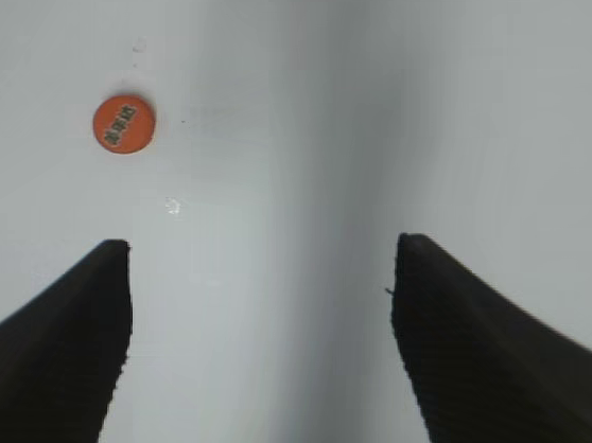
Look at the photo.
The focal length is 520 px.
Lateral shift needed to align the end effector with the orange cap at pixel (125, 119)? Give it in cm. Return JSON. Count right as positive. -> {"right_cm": -6.5}
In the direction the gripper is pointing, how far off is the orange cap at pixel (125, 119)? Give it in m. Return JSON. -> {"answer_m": 0.140}
